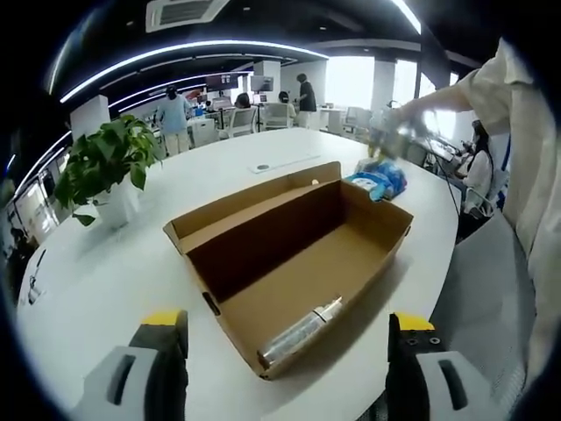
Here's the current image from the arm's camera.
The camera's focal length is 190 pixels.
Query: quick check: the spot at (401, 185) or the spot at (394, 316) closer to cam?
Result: spot at (394, 316)
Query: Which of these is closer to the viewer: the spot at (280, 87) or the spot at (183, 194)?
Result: spot at (183, 194)
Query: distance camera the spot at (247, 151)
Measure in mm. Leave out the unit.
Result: 756
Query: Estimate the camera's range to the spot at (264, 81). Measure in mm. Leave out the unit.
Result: 2724
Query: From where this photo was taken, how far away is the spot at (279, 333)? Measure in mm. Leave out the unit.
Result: 200
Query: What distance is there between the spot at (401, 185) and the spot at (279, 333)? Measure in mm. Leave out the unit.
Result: 531
